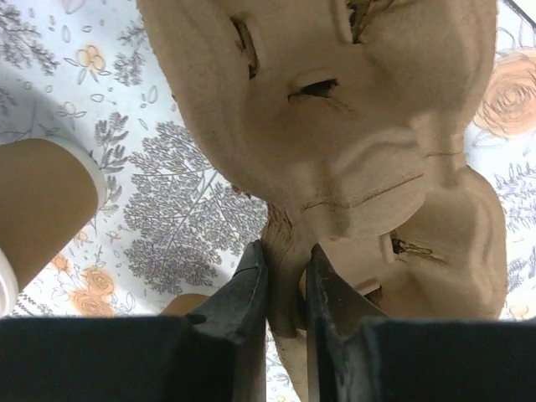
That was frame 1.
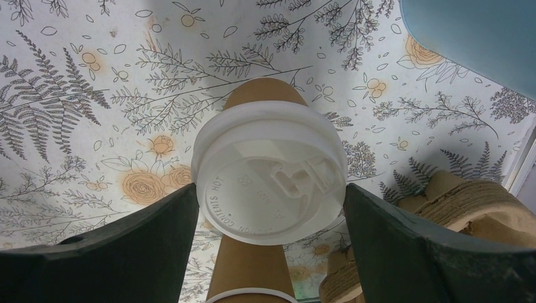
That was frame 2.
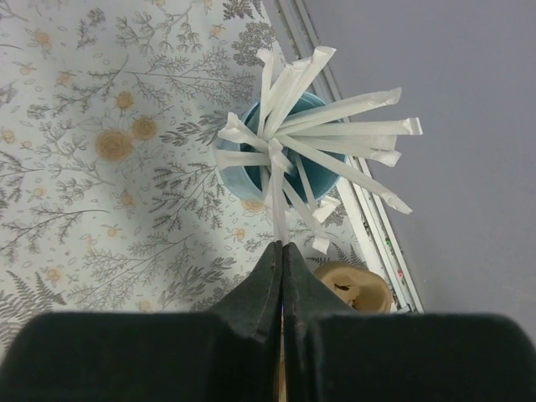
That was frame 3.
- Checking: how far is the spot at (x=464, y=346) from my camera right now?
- Approximately 3.0 cm
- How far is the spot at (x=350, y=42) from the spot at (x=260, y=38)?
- Approximately 11.8 cm
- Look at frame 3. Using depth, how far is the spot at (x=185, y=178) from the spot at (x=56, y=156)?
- Approximately 14.4 cm
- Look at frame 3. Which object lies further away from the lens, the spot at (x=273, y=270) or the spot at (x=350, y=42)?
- The spot at (x=350, y=42)
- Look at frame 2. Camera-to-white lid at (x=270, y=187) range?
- Approximately 14.1 cm
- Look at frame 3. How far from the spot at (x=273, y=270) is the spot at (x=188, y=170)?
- Approximately 36.7 cm
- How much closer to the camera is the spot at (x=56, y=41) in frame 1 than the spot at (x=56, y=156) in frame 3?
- 20.7 cm
